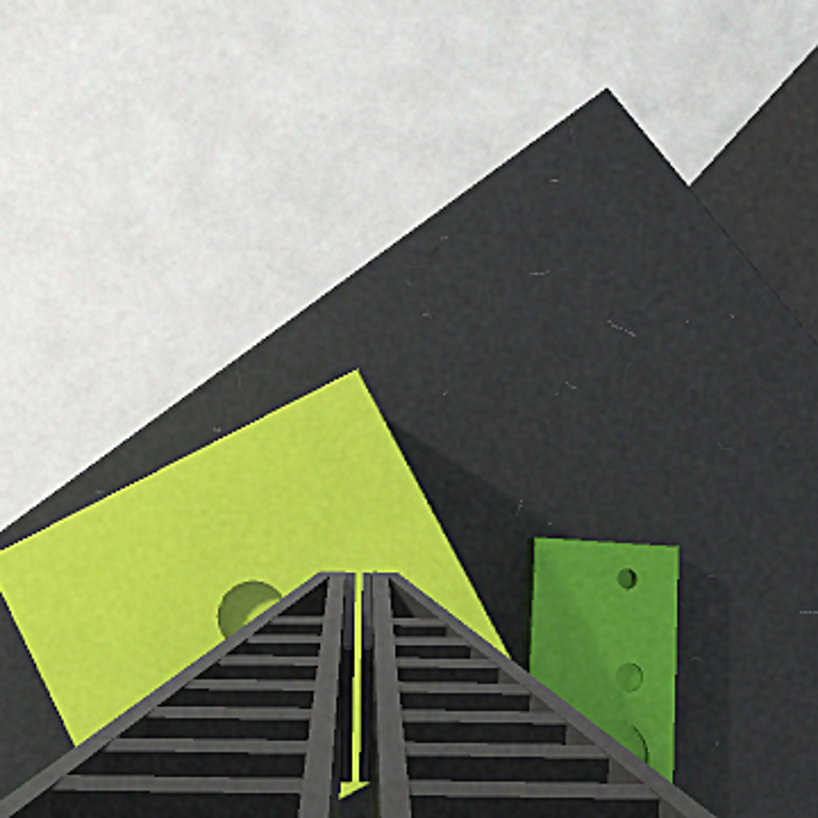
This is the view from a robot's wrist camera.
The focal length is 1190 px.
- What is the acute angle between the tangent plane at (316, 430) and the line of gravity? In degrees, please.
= 90
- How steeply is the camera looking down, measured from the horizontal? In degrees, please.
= 81
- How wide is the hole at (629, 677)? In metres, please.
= 0.011
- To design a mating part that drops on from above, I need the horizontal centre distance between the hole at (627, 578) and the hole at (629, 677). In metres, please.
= 0.036
